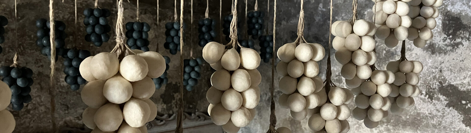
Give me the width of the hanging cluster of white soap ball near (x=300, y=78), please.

9 cm

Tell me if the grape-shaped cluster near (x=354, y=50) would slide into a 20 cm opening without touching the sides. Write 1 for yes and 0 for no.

1

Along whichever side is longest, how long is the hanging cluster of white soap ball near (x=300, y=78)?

17 cm

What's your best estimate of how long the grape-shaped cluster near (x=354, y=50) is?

16 cm

